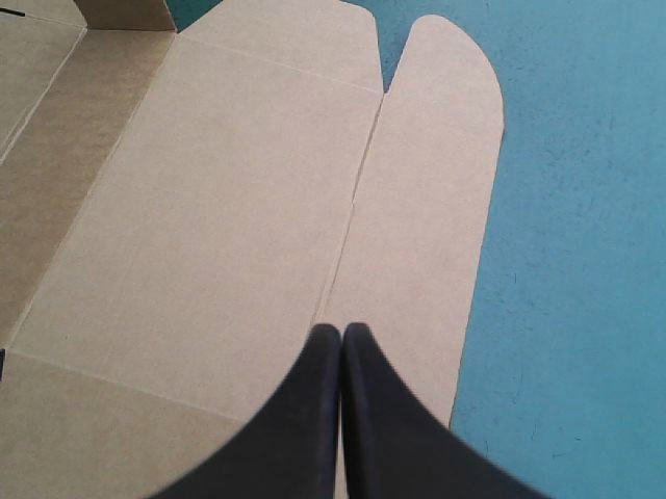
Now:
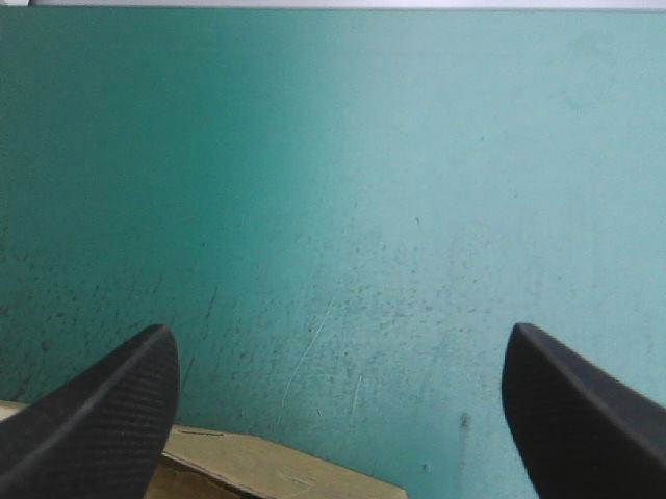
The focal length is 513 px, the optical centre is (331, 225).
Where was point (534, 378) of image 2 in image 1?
on the gripper
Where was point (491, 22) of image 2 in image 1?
out of view
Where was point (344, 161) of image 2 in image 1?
out of view
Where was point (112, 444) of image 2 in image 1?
on the gripper
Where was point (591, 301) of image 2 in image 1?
[617, 76]
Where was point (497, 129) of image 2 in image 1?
out of view
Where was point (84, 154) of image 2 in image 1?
out of view
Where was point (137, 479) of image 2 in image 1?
on the gripper
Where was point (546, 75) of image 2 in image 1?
out of view
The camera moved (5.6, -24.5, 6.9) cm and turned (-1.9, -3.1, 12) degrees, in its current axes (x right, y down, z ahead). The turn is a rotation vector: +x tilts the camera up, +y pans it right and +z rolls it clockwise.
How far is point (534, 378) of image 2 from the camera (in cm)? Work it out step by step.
In image 1: it moves with the camera, so can't triangulate
Estimated depth ~ 10.5 cm
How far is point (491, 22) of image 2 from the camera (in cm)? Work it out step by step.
In image 1: out of view, so can't triangulate
Estimated depth ~ 46.7 cm
